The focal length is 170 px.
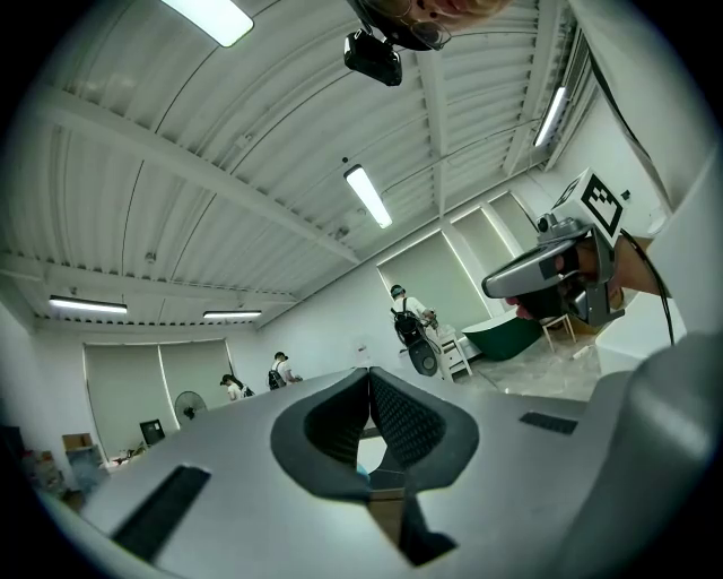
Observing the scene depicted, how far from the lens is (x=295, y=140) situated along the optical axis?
1092 millimetres

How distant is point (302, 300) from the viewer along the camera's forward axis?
3944 mm

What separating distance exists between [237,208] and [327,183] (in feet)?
3.178

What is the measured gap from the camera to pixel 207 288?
2.147 meters

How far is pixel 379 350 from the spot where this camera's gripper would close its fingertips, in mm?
3474

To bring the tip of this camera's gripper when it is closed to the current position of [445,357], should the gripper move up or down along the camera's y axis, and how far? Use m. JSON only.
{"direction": "down", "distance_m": 1.056}

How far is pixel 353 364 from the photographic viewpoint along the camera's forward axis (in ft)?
11.407

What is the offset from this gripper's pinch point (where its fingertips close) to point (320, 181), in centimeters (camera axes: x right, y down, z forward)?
(-47.1, -116.2, 148.1)

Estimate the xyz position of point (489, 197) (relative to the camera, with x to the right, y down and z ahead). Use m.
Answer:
(2.666, -1.908, 2.890)

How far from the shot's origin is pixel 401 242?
11.506ft

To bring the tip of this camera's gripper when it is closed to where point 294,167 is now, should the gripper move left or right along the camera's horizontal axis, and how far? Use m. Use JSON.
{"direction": "left", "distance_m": 0.657}

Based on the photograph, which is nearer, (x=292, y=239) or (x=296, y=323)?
(x=292, y=239)

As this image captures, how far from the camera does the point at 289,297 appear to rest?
382.3cm

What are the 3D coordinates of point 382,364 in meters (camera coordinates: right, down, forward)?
(0.367, 1.589, 3.275)

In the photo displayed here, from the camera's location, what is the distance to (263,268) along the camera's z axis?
2.544m

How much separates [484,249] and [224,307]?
550.8 cm

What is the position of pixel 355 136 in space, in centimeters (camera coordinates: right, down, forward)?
(-8.3, -138.4, 125.8)

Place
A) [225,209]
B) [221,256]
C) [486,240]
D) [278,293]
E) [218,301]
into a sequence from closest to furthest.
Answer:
[225,209], [221,256], [218,301], [486,240], [278,293]

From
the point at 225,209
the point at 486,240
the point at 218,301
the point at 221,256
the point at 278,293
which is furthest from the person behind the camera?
the point at 278,293

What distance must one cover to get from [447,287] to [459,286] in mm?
225

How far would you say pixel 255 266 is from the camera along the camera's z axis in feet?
7.866

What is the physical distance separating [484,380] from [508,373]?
359mm

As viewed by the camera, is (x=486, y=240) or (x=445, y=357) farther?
(x=486, y=240)

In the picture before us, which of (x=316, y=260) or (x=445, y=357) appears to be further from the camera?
(x=316, y=260)

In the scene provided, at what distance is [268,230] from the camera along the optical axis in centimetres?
187.7

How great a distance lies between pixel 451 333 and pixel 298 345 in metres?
3.464

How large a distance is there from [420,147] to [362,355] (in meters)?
3.405
